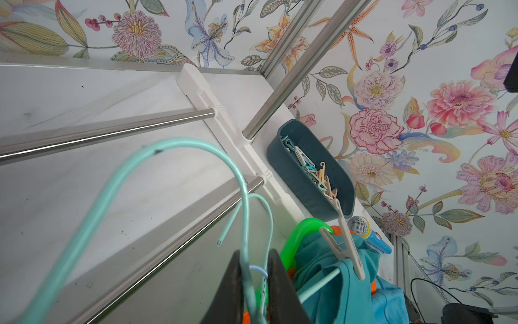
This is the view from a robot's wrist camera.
Operator: With 10 cm more along my pointing direction, would I still be short of the clothespin seen at (349, 253)?
Robot: no
Operator: What's the left-right separation from the fingertips to the clothespin seen at (349, 253)?
Robot: right 9.8 cm
